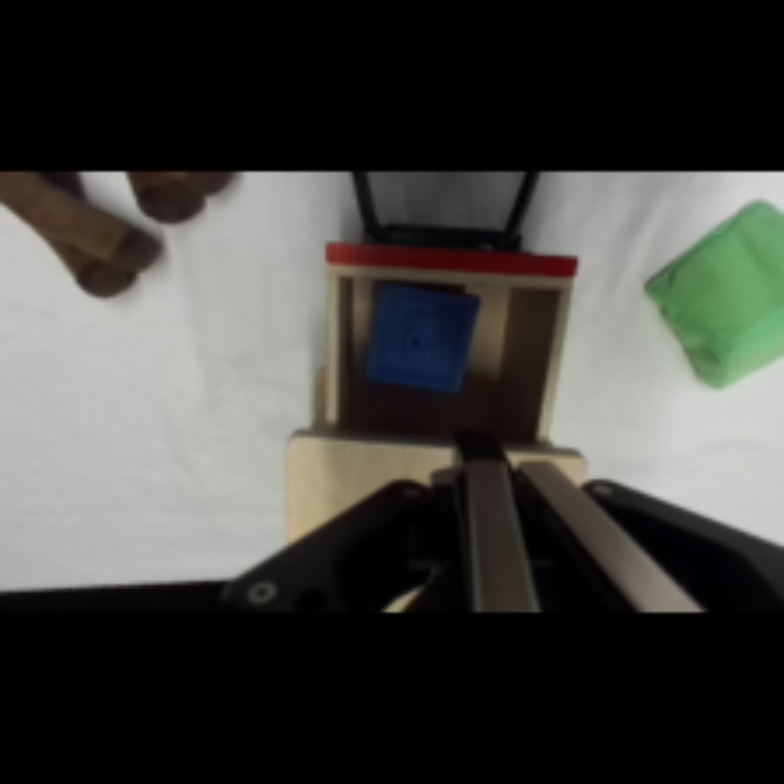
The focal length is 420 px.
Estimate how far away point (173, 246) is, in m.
0.27
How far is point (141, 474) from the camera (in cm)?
34.4
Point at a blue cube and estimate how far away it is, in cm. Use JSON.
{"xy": [421, 337], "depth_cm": 23.7}
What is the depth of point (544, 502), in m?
0.10
